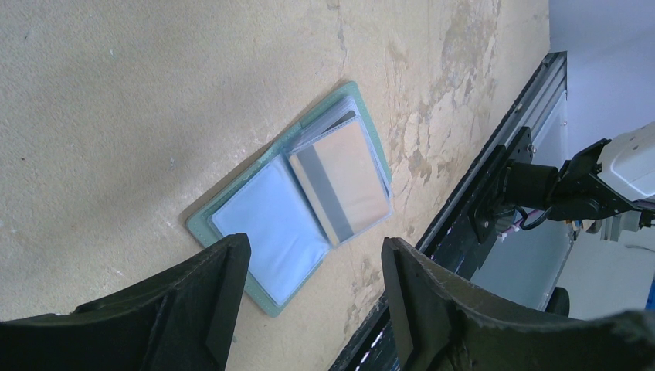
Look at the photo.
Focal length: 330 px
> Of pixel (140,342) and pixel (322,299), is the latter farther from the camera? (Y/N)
Y
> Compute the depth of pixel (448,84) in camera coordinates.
Looks like 36.0 centimetres.
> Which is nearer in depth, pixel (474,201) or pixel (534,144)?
I'd say pixel (474,201).
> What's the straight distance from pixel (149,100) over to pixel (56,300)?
That's roughly 10.7 centimetres.
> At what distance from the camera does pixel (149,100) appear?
Pixel (149,100) sits about 17.0 centimetres away.
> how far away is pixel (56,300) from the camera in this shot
About 15.9 centimetres from the camera.
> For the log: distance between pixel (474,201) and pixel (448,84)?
Somewhere around 16.6 centimetres.
